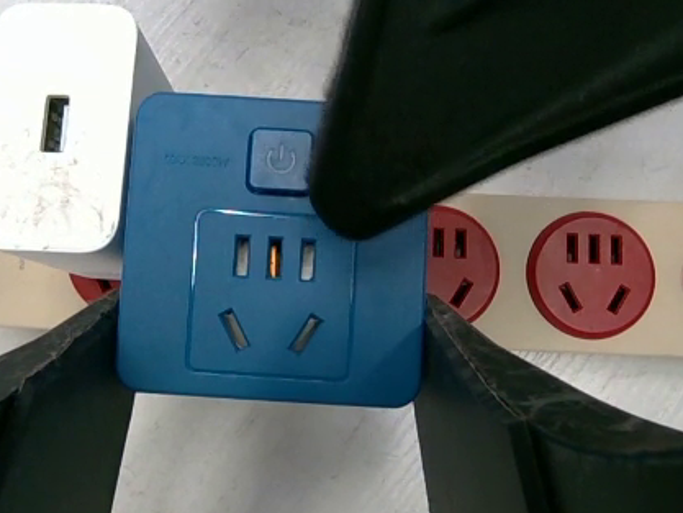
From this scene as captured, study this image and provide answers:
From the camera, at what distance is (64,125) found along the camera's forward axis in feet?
0.43

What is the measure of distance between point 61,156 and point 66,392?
5.3cm

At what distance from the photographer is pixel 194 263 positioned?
0.412 feet

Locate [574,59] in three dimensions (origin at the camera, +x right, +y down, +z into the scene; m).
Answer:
(0.031, -0.027, 0.088)

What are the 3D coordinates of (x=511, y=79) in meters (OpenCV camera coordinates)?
(0.024, -0.025, 0.090)

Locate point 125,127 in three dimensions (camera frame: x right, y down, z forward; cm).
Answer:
(-4.5, -2.7, 13.0)

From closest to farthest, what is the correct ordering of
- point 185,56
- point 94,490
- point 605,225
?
point 94,490
point 605,225
point 185,56

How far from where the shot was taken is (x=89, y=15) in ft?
0.43

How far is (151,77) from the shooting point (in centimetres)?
14.3

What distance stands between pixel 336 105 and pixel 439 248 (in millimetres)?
103

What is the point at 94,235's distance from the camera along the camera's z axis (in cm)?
12.6

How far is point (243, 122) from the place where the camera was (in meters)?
0.13

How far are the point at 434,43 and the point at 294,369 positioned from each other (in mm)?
67

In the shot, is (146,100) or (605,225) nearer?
(146,100)

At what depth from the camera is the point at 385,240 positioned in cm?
12.9

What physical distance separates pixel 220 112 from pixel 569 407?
8.3cm

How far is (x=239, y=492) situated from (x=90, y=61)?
143 millimetres

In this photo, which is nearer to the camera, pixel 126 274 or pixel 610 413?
pixel 610 413

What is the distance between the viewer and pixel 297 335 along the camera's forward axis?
12.6cm

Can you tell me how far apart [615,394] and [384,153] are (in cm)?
16.0

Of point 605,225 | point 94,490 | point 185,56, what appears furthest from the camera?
point 185,56

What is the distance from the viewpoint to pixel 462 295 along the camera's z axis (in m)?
0.19
